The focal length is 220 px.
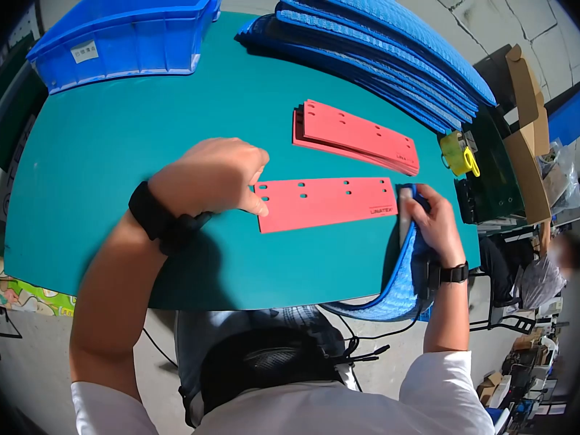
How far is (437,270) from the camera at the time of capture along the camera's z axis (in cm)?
26.0

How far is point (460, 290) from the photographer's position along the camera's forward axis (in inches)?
9.69

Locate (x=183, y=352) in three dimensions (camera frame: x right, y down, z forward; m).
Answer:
(-0.205, 0.256, 0.333)

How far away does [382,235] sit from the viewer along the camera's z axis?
0.313m

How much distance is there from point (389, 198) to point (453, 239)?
122mm

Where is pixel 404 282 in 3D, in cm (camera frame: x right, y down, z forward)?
(16.6, 9.4, 28.3)

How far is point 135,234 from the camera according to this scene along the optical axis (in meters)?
0.131

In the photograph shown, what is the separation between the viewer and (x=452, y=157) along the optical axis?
1.355ft

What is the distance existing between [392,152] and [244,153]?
0.819ft

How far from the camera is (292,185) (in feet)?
0.925

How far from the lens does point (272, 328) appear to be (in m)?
0.399

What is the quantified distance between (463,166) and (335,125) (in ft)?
1.147

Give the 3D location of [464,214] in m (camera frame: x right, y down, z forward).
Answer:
(0.419, -0.009, 0.414)

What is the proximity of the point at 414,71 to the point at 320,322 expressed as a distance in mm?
550

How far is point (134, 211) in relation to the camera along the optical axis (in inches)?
5.38

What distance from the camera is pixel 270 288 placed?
0.247m

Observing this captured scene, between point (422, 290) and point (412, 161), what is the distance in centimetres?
21.8

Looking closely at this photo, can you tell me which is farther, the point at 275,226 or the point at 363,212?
the point at 363,212

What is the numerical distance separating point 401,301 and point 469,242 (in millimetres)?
294
